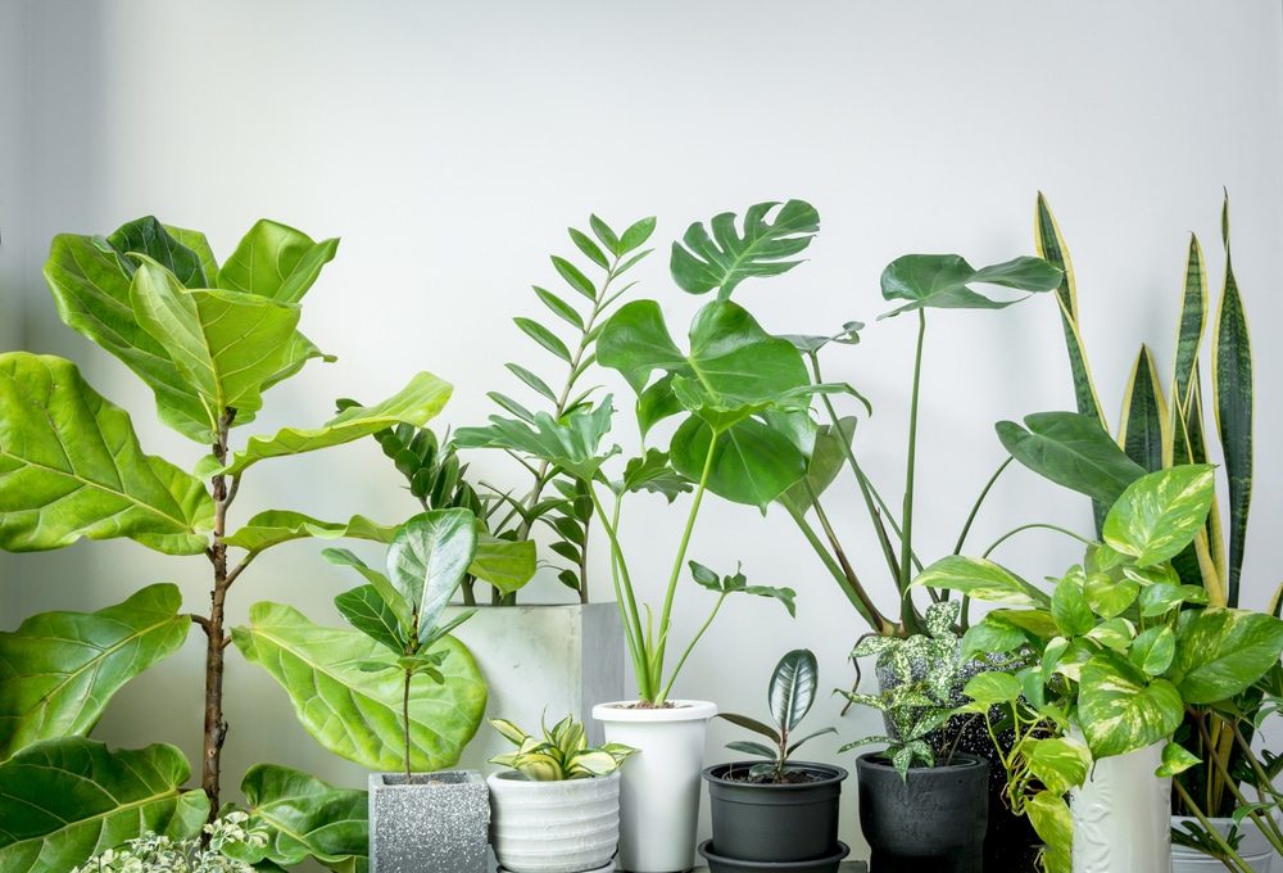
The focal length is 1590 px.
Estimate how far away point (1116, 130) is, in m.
2.00
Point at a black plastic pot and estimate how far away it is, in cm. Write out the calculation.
Pixel: (775, 814)
Endpoints: (711, 814), (837, 813)
Span in the image = sqrt((837 - 711)^2 + (814 - 813)^2) = 126 px
Physical span ≈ 12.2 cm
Depth = focal length * physical span / span in the image = 1590 * 12.2 / 126 = 154.0 cm
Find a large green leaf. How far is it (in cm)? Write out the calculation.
Pixel: (361, 692)
Endpoints: (232, 633), (471, 736)
Span in the image = sqrt((471 - 232)^2 + (736 - 633)^2) = 260 px
Physical span ≈ 26.3 cm
Depth = focal length * physical span / span in the image = 1590 * 26.3 / 260 = 160.8 cm
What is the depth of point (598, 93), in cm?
197.2
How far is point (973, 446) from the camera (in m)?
1.96
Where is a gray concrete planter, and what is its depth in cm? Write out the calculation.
Pixel: (543, 668)
Endpoints: (458, 763), (621, 625)
Span in the image = sqrt((621 - 458)^2 + (763 - 625)^2) = 214 px
Physical span ≈ 22.4 cm
Depth = focal length * physical span / span in the image = 1590 * 22.4 / 214 = 166.4 cm
